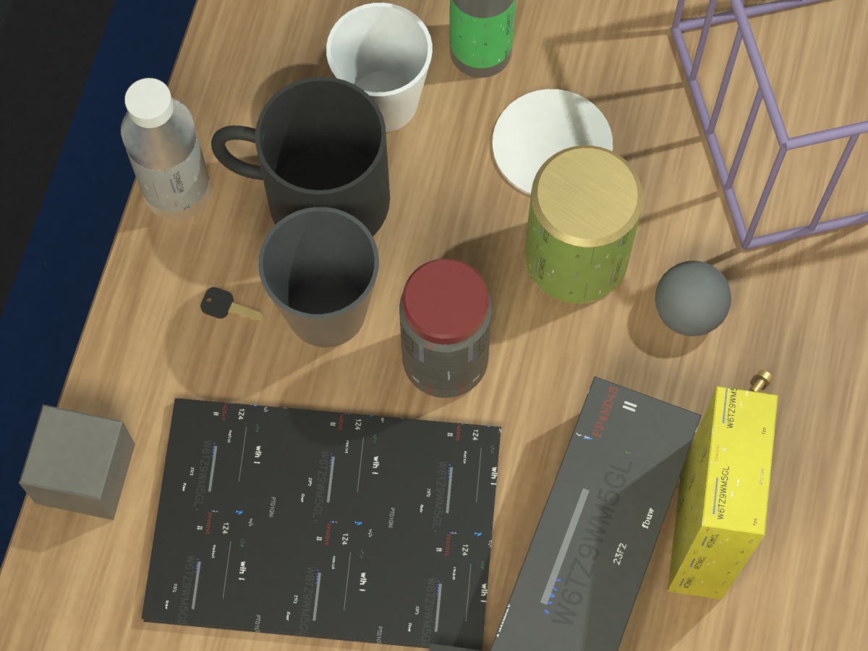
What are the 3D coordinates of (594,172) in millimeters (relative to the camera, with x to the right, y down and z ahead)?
(106, -101, 1217)

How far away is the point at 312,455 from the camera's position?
125.4 cm

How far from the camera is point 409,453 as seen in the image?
1.254m

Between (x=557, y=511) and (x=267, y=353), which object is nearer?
(x=557, y=511)

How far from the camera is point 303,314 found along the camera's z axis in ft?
3.955

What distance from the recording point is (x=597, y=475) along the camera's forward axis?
1.184 m

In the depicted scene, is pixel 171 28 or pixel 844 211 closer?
pixel 844 211

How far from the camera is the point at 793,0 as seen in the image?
4.522ft

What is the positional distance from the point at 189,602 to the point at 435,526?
0.561 feet

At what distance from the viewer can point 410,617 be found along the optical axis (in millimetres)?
1214

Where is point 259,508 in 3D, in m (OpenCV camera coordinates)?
(-0.118, 0.124, 1.241)

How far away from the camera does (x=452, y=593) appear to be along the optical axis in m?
1.220

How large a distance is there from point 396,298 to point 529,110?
176 millimetres

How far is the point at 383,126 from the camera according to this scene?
48.74 inches

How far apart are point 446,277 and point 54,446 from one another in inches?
11.10

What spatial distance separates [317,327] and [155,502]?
0.543ft

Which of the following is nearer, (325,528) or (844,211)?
(325,528)
